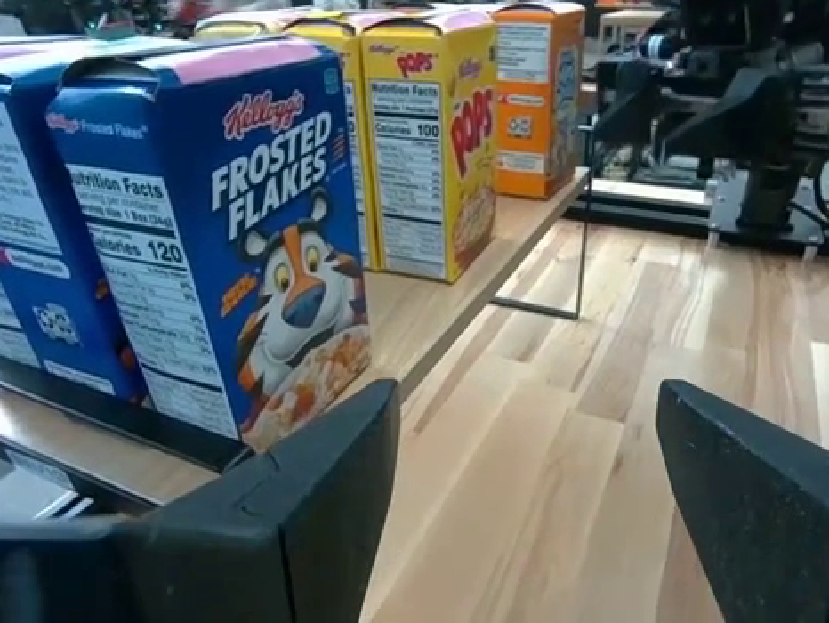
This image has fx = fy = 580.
Side of the orange box at pixel 538,25 with respect to the end effector: left or right?
A. right
B. left
Answer: A
The gripper should point straight at the blue cereal box at pixel 201,134. How far must it move in each in-plane direction?
A. 8.0 centimetres to the left, 4.7 centimetres up
B. 8.0 centimetres to the right, 4.7 centimetres up
C. 8.0 centimetres to the right, 4.7 centimetres down
D. 8.0 centimetres to the left, 4.7 centimetres down
Answer: A
From the wrist cam's point of view, where is the yellow cereal box at pixel 431,52 relative to the gripper's aim, horizontally and vertically?
A. 3.4 centimetres to the right, 7.4 centimetres up
B. 3.4 centimetres to the left, 7.4 centimetres down
C. 3.4 centimetres to the left, 7.4 centimetres up
D. 3.4 centimetres to the right, 7.4 centimetres down
Answer: C
how much further does the gripper need to advance to be level with the blue cereal box at pixel 201,134
A. 35.5 centimetres
B. 9.8 centimetres
C. 5.2 centimetres
D. 18.6 centimetres
Answer: C
How much further along its pointing direction must the tool tip go to reach the level of the orange box at pixel 538,25?
A. 54.0 centimetres
B. 16.6 centimetres
C. 97.4 centimetres
D. 30.0 centimetres
Answer: D
